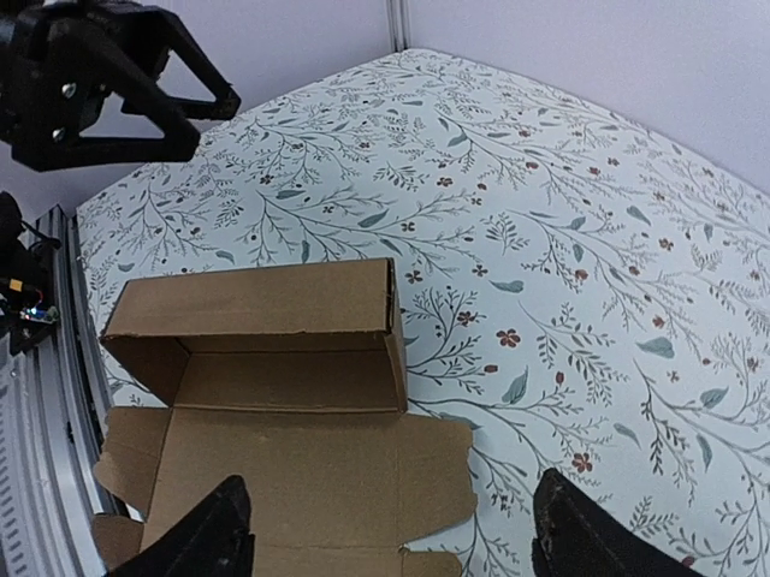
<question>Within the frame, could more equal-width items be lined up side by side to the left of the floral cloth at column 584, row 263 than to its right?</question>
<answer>Yes</answer>
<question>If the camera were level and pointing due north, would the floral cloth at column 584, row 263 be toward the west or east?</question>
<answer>East</answer>
